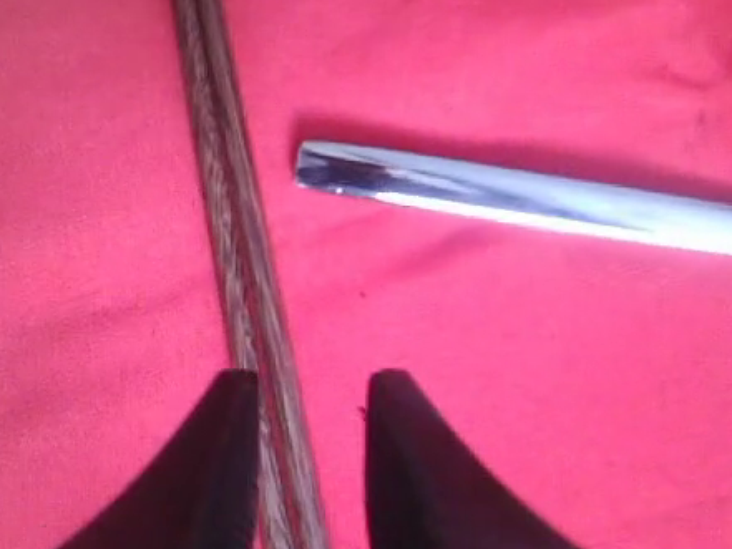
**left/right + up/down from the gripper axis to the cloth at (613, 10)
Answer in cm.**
5.8 centimeters to the right / 5.3 centimeters up.

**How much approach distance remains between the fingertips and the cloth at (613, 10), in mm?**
Approx. 60 millimeters.

